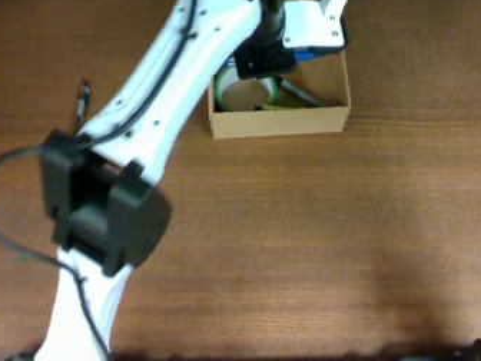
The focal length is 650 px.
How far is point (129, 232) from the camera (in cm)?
50.2
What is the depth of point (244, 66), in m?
0.71
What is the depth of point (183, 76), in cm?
51.3
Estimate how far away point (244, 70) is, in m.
0.71
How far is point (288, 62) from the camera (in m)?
0.71
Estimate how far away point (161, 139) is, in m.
0.50
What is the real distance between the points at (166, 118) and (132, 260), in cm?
12.2
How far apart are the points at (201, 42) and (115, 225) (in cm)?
15.8
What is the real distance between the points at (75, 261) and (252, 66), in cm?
27.5
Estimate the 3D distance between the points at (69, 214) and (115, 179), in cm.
4.7
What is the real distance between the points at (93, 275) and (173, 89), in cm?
18.7
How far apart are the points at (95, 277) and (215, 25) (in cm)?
24.2
